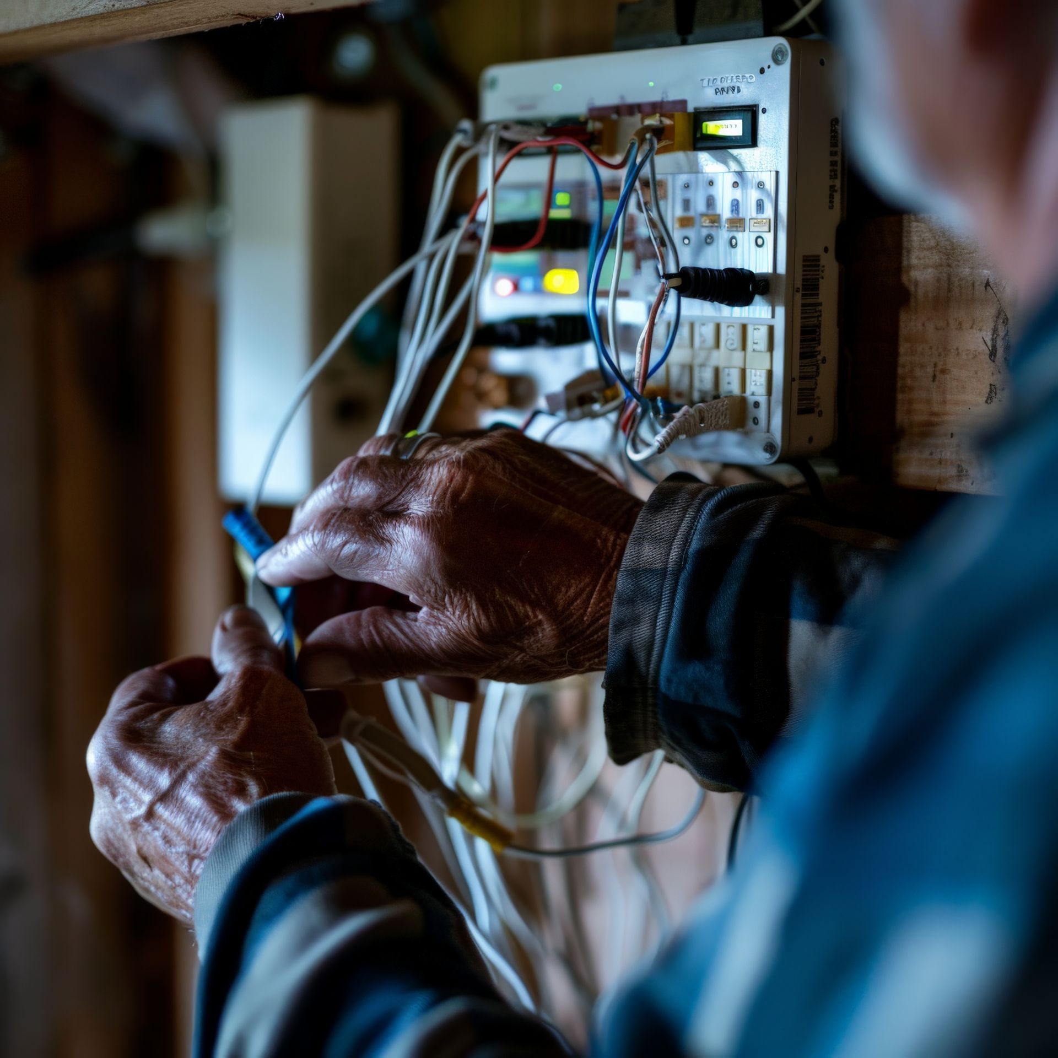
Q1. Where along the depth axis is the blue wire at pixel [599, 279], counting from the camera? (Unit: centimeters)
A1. approx. 87.7 centimeters

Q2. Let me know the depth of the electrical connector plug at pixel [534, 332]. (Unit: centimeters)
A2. approx. 95.4 centimeters

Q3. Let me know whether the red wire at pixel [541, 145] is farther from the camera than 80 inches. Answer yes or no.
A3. no

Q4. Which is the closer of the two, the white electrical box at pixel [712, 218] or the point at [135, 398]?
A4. the white electrical box at pixel [712, 218]

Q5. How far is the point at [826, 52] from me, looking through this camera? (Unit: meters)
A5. approx. 0.835 meters

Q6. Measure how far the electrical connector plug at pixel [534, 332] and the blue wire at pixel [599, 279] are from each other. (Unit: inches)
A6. approx. 3.4 inches

